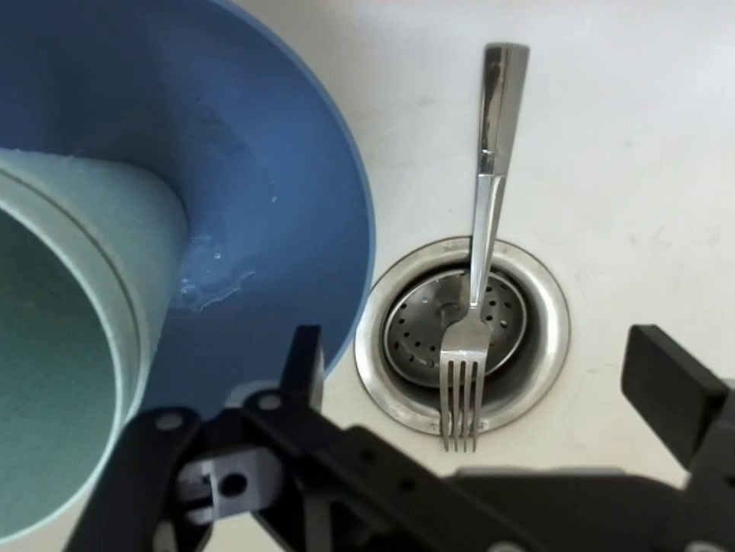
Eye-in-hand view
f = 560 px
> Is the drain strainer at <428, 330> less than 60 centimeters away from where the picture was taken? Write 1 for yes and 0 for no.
1
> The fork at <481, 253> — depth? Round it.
28 centimeters
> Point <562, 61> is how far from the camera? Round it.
25 centimeters
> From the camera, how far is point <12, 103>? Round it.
23 centimeters
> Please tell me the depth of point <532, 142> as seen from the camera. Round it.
26 centimeters
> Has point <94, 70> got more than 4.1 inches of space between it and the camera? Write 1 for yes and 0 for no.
1
